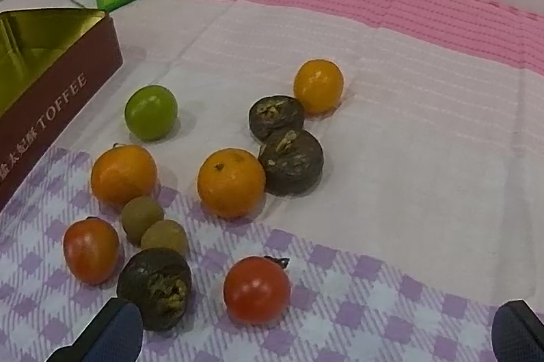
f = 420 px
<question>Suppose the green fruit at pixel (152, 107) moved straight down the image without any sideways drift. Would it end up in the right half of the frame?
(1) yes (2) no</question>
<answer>2</answer>
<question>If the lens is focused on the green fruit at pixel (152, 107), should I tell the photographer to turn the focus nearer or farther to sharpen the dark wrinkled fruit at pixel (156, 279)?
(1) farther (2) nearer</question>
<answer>2</answer>
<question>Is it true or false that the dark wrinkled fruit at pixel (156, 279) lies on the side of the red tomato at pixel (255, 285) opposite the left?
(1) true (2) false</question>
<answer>2</answer>
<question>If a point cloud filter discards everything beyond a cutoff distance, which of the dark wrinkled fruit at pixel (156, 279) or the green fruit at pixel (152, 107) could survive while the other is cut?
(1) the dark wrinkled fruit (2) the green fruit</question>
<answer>1</answer>
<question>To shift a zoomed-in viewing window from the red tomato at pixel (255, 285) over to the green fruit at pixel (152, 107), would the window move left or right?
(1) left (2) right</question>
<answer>1</answer>
